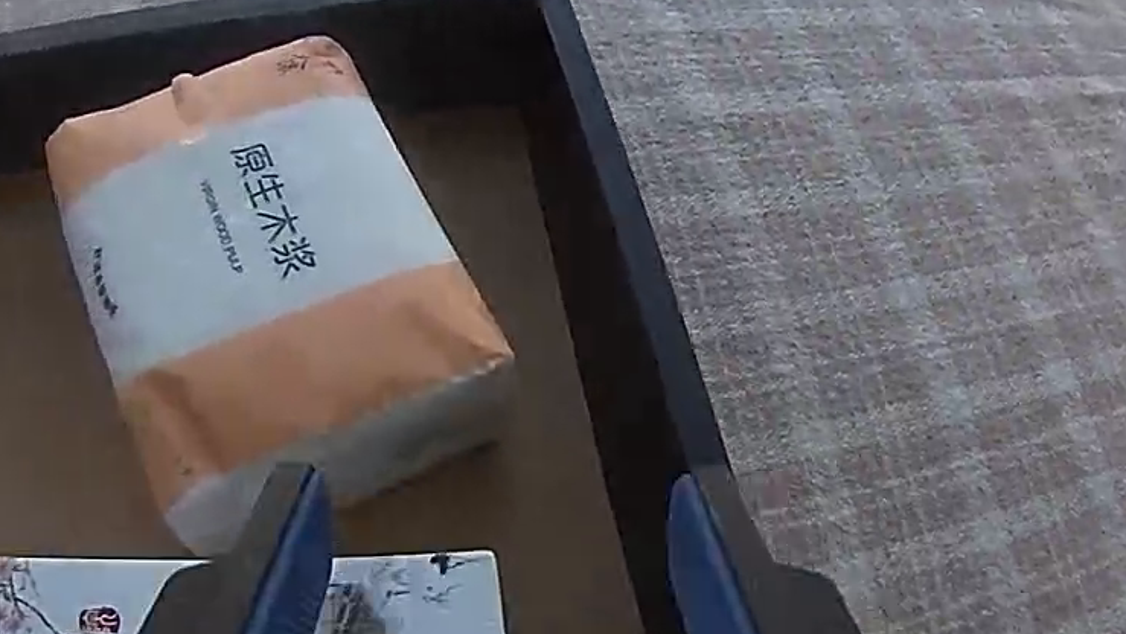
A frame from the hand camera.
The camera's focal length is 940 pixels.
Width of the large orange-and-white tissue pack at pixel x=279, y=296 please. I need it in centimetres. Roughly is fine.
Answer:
8 centimetres
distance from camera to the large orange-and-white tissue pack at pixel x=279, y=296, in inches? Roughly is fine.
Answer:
8 inches
